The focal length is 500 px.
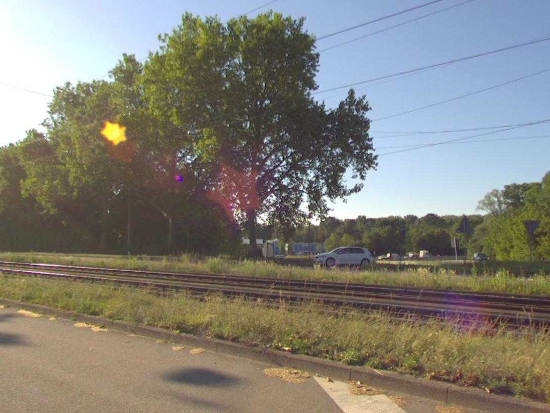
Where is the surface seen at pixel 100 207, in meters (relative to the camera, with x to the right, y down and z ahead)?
(-19.37, 0.14, 56.13)

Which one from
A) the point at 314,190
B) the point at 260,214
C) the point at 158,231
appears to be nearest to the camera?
the point at 314,190

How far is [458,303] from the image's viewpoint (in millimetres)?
10354

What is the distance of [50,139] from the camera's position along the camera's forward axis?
5535cm

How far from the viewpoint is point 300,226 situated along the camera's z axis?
4635 centimetres

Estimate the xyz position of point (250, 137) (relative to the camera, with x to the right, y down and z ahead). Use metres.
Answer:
(-1.81, -5.08, 38.52)

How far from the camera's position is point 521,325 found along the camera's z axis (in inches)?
319

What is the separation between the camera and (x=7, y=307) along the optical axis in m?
10.7

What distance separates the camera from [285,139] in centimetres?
3610

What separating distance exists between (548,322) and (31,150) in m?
53.7

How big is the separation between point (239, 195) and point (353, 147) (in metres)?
13.6

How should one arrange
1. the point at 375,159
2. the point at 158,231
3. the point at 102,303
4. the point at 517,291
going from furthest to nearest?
1. the point at 158,231
2. the point at 375,159
3. the point at 517,291
4. the point at 102,303

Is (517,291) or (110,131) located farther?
(110,131)

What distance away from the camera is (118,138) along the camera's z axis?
3959 centimetres

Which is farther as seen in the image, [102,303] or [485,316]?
[102,303]

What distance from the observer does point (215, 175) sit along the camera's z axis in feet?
134

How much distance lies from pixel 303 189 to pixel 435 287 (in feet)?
93.1

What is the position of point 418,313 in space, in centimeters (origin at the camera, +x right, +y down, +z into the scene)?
(269, 195, 931)

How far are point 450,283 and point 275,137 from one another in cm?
3220

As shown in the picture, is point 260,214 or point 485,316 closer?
point 485,316

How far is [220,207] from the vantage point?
43166 mm

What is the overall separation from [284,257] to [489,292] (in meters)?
32.6

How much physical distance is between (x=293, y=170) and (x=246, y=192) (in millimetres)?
4490
